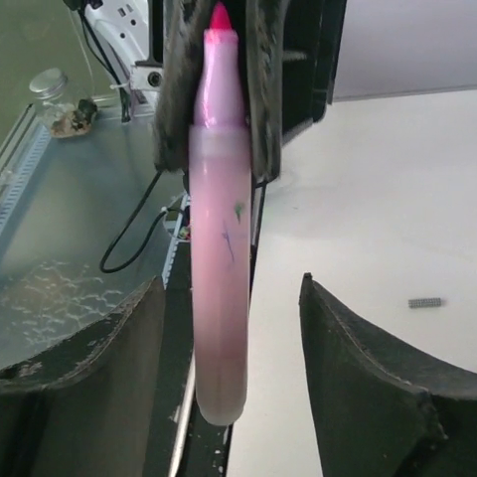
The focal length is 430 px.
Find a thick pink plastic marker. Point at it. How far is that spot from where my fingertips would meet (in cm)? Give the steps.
Where the fingertips would meet: pixel (232, 287), depth ≈ 14.9 cm
Thick pink plastic marker: pixel (220, 136), depth ≈ 9.1 cm
Forward = object depth − fingertip depth = 9.1 − 14.9 = -5.8 cm
Right of the fingertips ≈ -0.2 cm
Down from the fingertips ≈ -3.8 cm
Straight-line distance = √(forward² + right² + down²) = √((-5.8)² + (-0.2)² + (-3.8)²) = 6.9 cm
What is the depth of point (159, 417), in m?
0.500
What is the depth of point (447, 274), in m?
0.521
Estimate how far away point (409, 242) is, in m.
0.557
